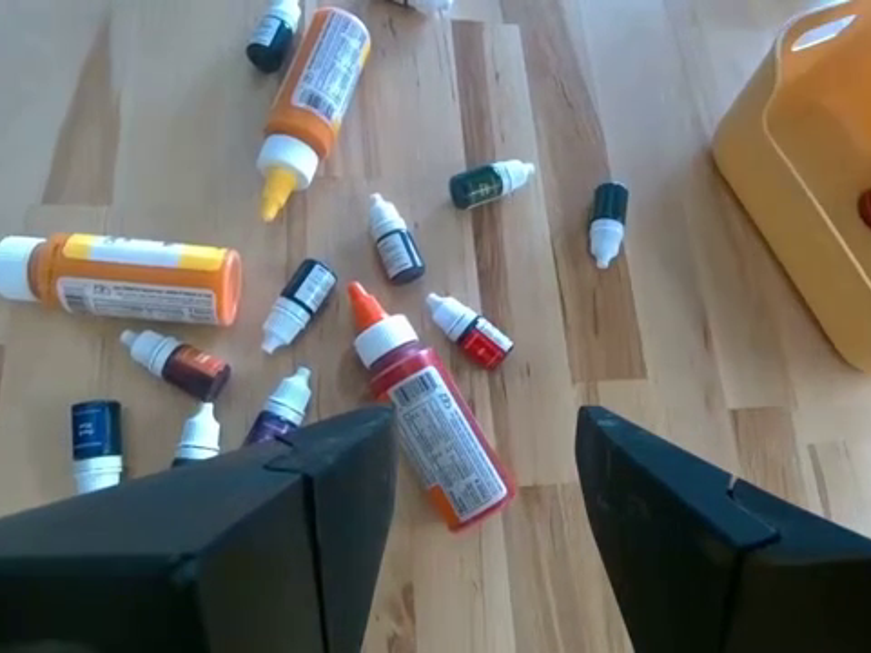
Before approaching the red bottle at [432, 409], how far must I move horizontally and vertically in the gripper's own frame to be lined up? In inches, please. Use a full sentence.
Aligning the claw with the red bottle at [432, 409] in the gripper's own frame takes 0.5 in left and 2.6 in down.
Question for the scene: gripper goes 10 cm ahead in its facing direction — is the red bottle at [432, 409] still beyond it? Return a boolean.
true
